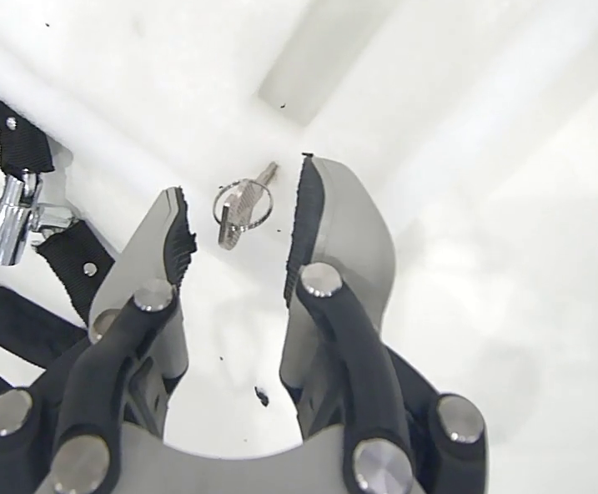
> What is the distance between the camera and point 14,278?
Approx. 10.0 inches
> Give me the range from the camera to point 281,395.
Approx. 10.2 inches
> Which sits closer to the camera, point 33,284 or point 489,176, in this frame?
Point 489,176
